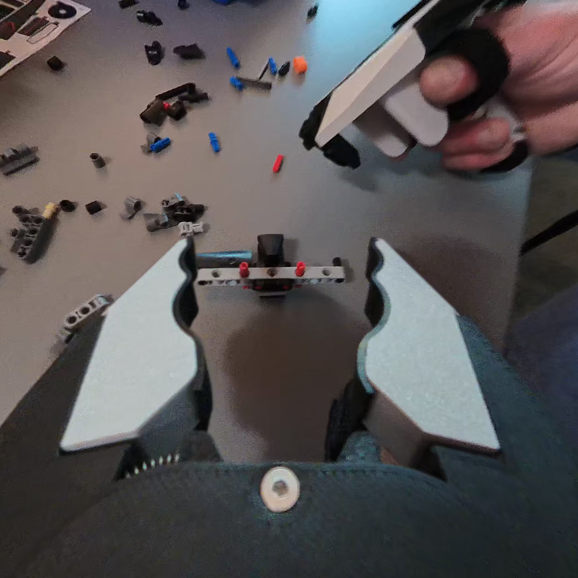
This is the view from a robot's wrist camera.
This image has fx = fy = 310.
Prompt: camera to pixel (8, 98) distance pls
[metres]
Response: 0.234

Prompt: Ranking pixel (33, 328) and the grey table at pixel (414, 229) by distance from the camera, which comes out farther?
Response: grey table at pixel (414, 229)

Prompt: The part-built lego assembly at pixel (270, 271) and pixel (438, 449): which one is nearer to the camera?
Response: pixel (438, 449)

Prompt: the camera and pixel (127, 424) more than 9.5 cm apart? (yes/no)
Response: No

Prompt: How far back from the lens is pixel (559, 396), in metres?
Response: 0.156

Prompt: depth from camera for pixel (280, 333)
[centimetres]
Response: 19.1

